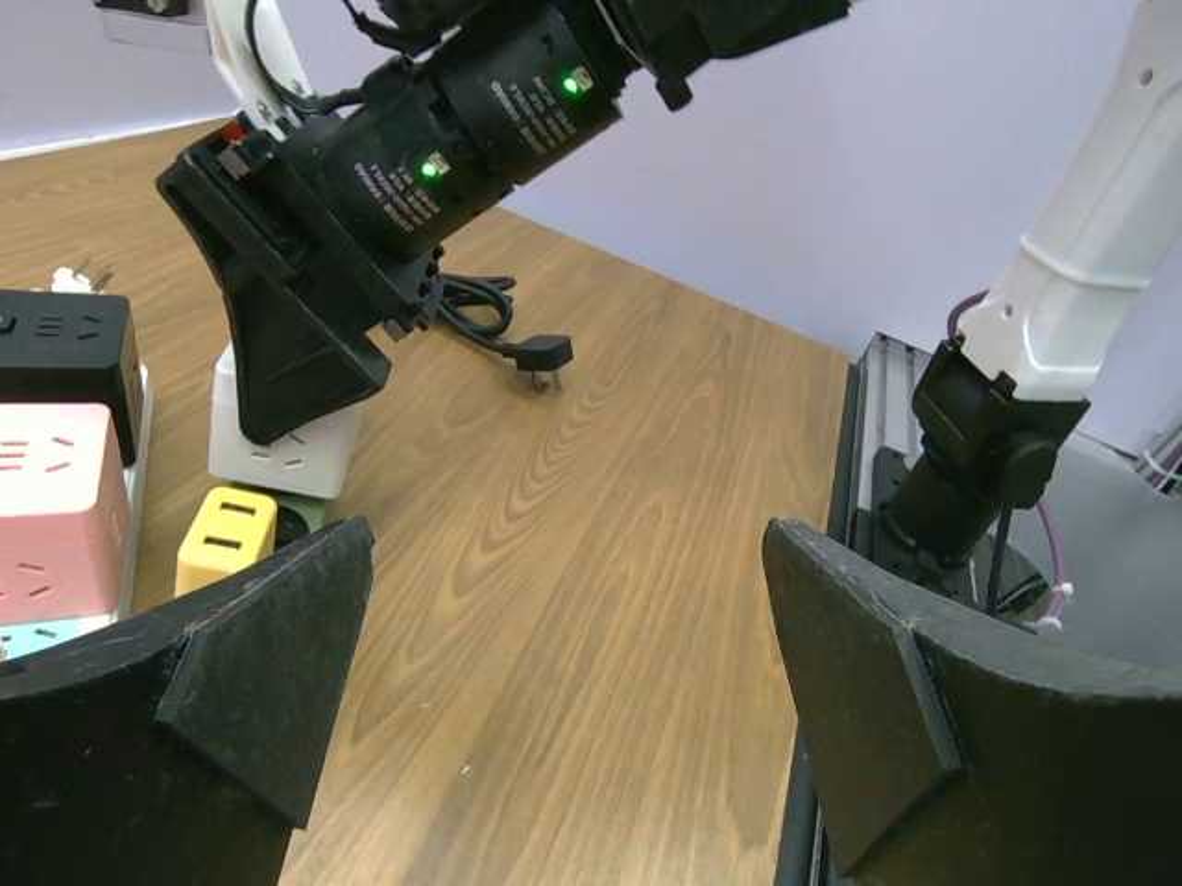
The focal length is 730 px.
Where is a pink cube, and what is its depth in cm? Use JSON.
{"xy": [63, 493], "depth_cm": 24.6}
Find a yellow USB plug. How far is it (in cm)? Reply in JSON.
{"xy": [231, 534], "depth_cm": 26.3}
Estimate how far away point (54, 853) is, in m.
0.065
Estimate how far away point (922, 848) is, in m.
0.080
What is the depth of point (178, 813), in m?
0.081
